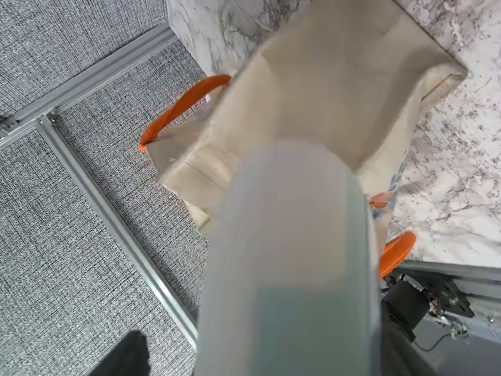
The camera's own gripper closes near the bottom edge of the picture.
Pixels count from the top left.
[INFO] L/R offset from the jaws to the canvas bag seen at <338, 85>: right: 0.063 m
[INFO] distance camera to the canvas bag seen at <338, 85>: 0.296 m
